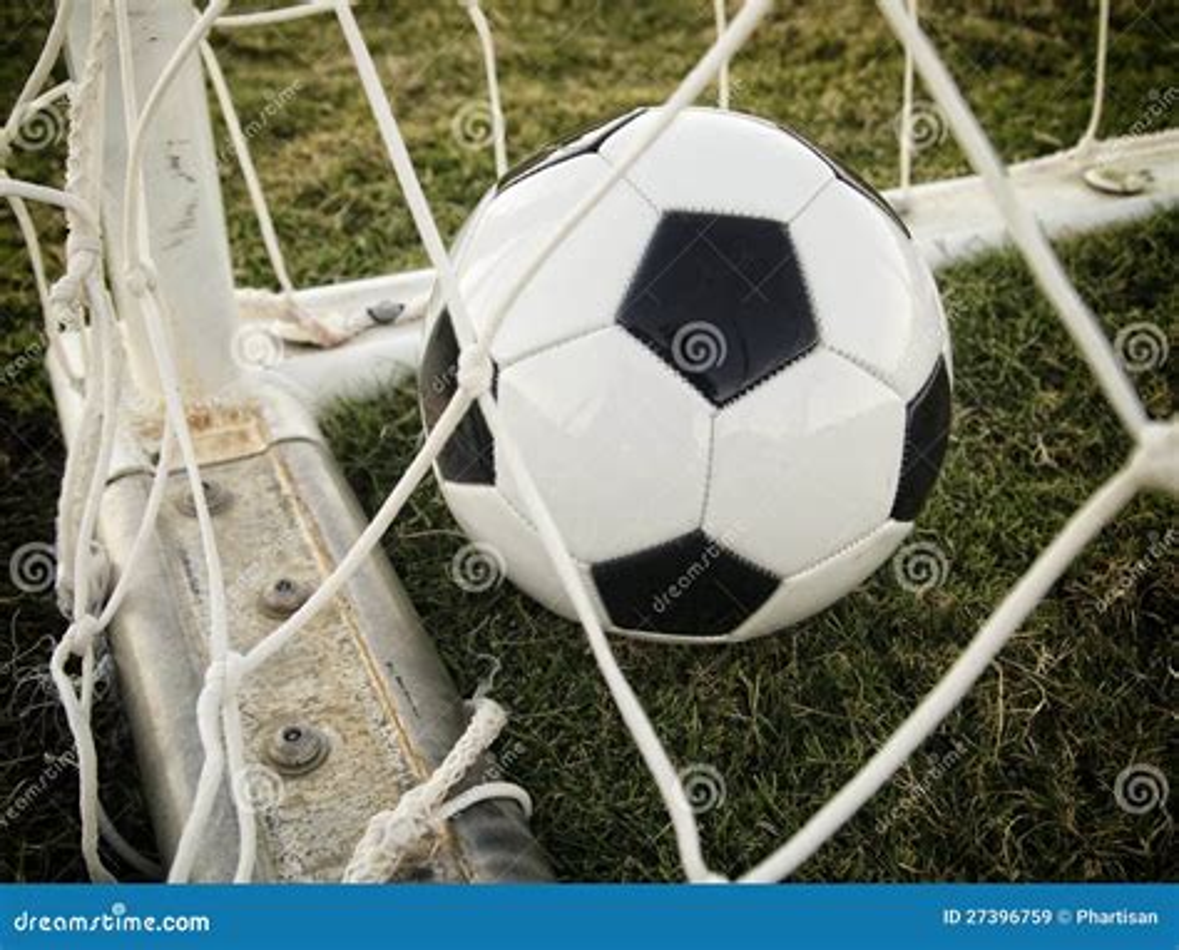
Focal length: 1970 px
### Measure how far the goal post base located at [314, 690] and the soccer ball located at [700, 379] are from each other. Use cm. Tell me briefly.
Roughly 21.5 cm.

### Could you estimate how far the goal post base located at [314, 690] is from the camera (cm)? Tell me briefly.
Depth: 83.6 cm.

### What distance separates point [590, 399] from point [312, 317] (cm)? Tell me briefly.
That's roughly 32.4 cm.

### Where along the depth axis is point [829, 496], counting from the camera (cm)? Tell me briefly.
79.5 cm or so.

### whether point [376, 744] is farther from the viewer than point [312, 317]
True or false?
False.

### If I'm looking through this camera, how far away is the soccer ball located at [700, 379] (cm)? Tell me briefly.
About 77.5 cm from the camera.

